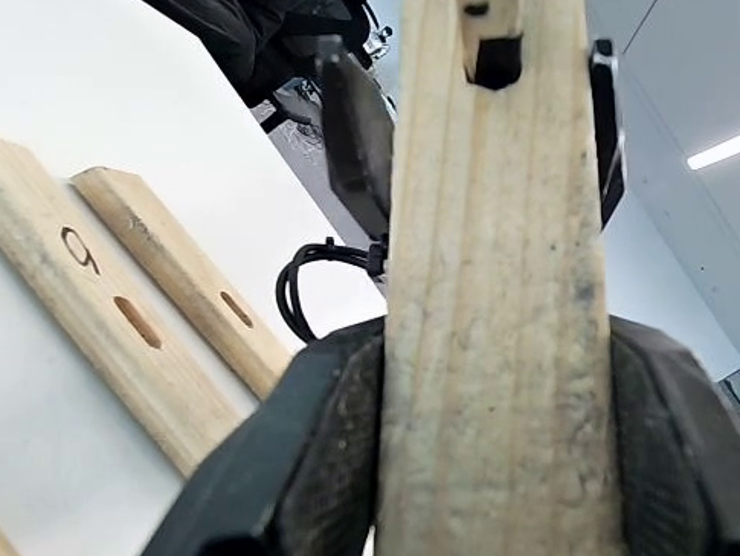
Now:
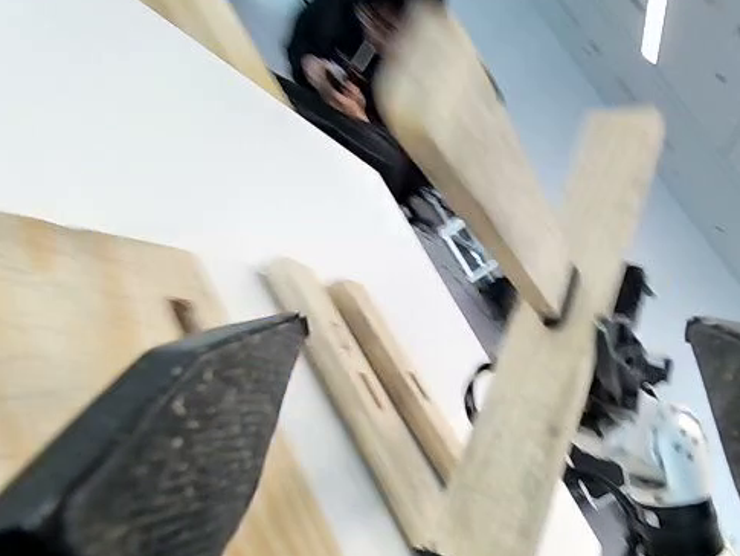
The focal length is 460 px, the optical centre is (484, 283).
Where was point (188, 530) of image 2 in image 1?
on the gripper
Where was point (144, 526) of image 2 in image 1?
on the gripper
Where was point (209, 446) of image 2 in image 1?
on the gripper
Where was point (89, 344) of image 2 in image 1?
out of view
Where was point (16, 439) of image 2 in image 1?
out of view
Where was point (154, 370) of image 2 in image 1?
on the gripper
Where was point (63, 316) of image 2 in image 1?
out of view
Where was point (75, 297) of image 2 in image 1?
out of view
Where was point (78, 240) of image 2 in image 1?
out of view
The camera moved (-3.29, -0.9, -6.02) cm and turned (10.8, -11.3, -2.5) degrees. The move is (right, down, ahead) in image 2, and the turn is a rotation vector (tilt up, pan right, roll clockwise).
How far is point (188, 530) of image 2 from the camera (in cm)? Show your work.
Same point in image 1: it moves with the camera, so can't triangulate
Depth ≈ 6.1 cm
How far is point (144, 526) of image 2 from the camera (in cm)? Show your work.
Same point in image 1: it moves with the camera, so can't triangulate
Depth ≈ 5.4 cm
